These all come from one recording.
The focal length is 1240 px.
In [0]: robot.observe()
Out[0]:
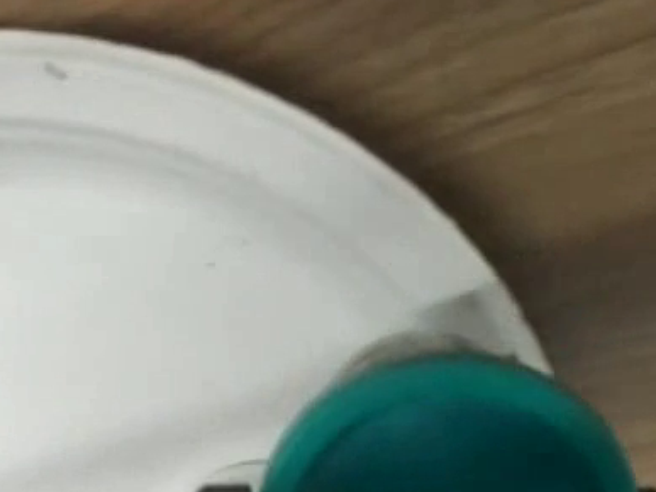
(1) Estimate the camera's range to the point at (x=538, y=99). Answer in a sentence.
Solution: From where the picture was taken, the point at (x=538, y=99) is about 23.7 cm away.
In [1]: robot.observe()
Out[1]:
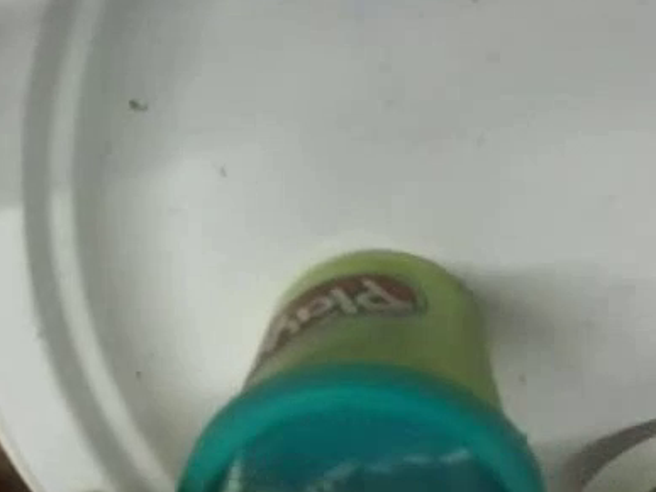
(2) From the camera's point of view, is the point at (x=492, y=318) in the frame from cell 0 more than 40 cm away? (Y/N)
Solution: N.
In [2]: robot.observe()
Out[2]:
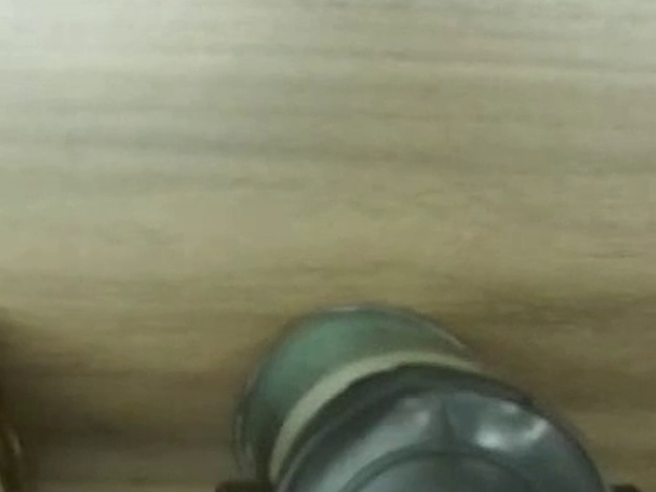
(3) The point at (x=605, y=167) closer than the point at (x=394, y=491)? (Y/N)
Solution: N.
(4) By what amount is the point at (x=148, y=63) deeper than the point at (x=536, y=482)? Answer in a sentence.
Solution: The depth gap between the point at (x=536, y=482) and the farther point at (x=148, y=63) is 6.1 cm.
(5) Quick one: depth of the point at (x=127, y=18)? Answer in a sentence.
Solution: The point at (x=127, y=18) appears at a camera distance of 20.9 cm.
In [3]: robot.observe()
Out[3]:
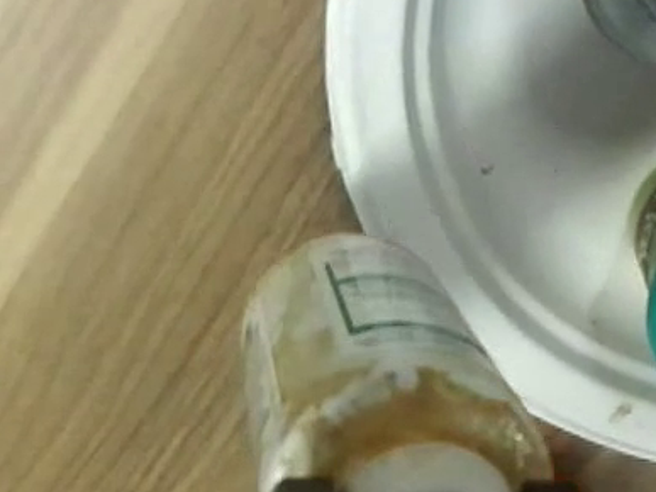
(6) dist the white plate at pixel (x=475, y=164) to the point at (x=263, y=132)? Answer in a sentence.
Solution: The direct distance between the white plate at pixel (x=475, y=164) and the point at (x=263, y=132) works out to 4.9 cm.
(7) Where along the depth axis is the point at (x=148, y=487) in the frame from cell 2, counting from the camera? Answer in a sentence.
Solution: Measured from the camera, the point at (x=148, y=487) in the frame from cell 2 is 21.7 cm away.
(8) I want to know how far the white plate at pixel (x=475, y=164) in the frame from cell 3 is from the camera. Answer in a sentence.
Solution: Seen from the camera, the white plate at pixel (x=475, y=164) in the frame from cell 3 lies at a depth of 29.3 cm.
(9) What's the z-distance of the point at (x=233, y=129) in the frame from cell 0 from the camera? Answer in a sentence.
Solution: The point at (x=233, y=129) in the frame from cell 0 sits 21.8 cm from the camera.
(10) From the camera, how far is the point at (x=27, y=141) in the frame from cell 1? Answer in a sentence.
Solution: In camera coordinates, the point at (x=27, y=141) in the frame from cell 1 has a depth of 18.2 cm.
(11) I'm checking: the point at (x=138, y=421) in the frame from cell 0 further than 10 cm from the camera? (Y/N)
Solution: Y.
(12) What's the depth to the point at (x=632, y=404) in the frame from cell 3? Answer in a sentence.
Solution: The z-distance from the camera to the point at (x=632, y=404) in the frame from cell 3 is 30.3 cm.
